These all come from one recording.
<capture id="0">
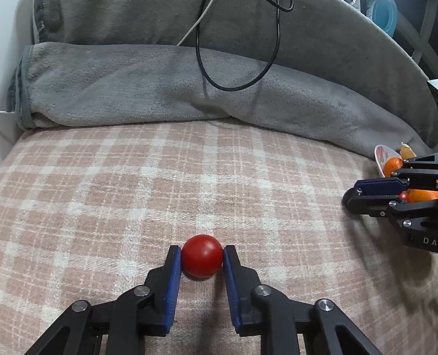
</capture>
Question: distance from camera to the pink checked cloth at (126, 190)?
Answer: about 6 inches

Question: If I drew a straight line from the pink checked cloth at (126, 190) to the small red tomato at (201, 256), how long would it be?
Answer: about 3 inches

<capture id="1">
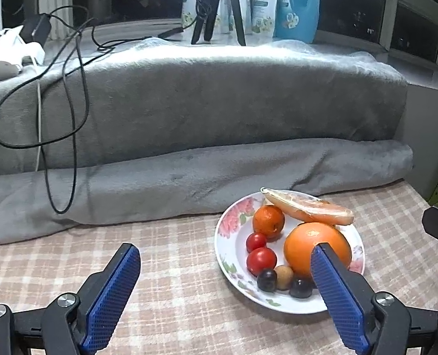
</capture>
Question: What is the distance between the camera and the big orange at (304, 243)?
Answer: about 10 inches

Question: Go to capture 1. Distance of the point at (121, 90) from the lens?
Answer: about 11 inches

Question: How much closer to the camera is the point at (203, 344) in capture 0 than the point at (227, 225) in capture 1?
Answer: 9 inches

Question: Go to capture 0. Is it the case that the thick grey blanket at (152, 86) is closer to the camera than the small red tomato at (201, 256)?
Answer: no

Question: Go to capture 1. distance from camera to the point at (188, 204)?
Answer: about 14 inches

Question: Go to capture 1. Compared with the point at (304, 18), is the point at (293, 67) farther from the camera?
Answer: no

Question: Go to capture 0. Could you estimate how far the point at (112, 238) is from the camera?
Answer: about 5 inches

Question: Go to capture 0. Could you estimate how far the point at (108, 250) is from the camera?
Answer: about 4 inches

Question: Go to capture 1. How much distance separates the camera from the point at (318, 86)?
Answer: about 14 inches

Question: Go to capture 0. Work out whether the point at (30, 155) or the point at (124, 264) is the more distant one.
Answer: the point at (30, 155)

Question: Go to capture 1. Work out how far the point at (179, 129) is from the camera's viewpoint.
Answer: about 13 inches

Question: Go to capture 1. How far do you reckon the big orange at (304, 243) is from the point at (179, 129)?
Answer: about 8 inches

